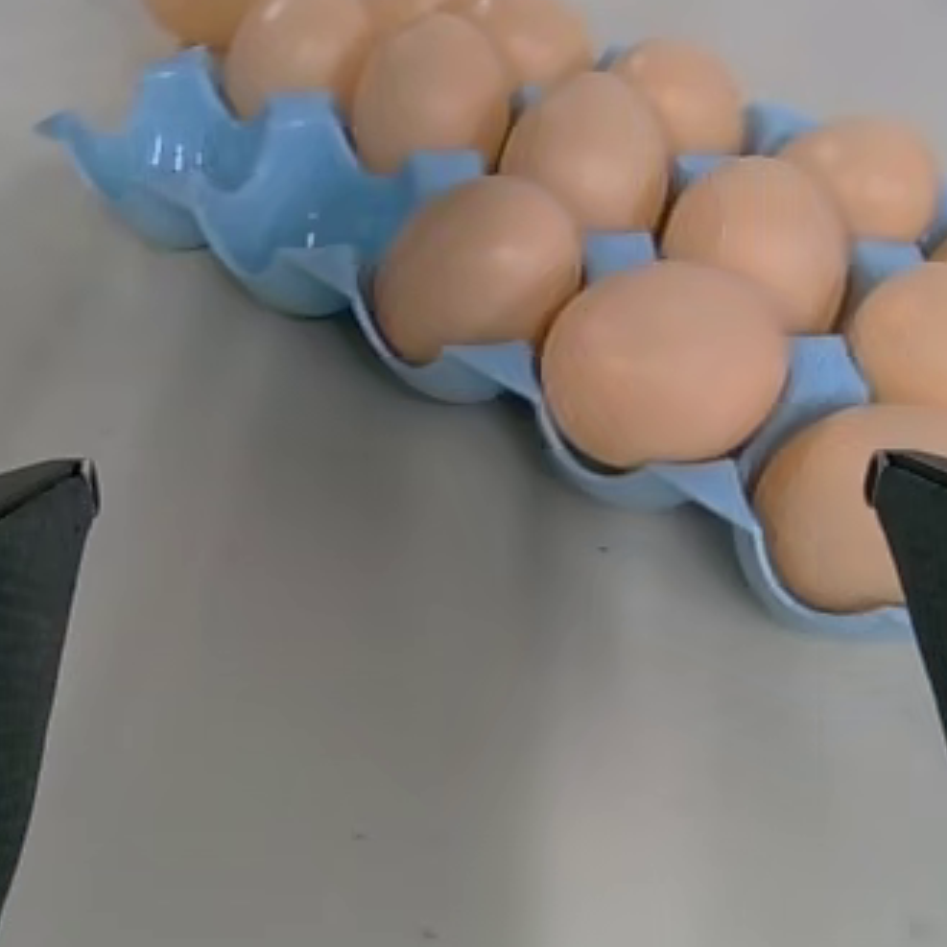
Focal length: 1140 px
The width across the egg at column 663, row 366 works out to 4.8 centimetres.
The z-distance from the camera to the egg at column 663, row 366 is 21.1 centimetres.
